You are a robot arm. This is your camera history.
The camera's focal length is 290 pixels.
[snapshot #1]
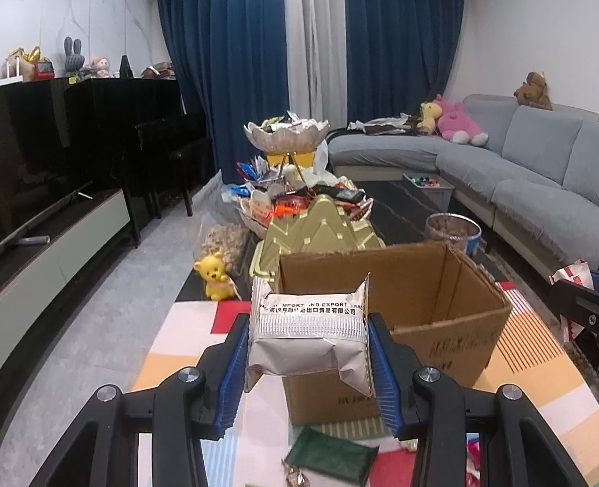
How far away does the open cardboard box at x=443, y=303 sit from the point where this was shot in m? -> That's 0.370 m.
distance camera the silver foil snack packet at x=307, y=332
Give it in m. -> The camera is 0.098 m from the silver foil snack packet at x=307, y=332.
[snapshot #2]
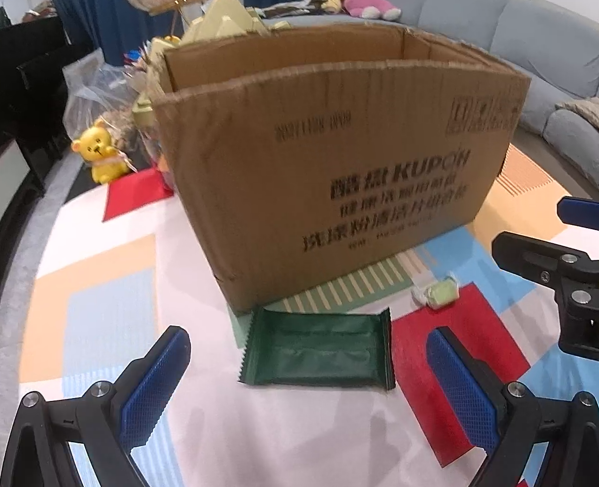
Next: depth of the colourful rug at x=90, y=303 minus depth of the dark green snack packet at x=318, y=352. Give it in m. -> About 0.041 m further away.
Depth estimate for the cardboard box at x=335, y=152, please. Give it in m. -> The camera is 0.123 m from the cardboard box at x=335, y=152.
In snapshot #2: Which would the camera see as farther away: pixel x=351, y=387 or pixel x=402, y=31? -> Pixel x=402, y=31 sits farther back.
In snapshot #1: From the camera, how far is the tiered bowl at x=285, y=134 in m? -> I'd say 0.560 m.
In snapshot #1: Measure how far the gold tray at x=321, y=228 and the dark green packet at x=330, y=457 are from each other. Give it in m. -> 0.285 m or so.
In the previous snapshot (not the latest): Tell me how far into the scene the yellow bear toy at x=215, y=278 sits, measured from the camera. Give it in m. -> Estimated at 0.498 m.
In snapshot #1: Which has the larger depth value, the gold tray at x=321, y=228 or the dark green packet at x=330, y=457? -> The gold tray sits farther back.
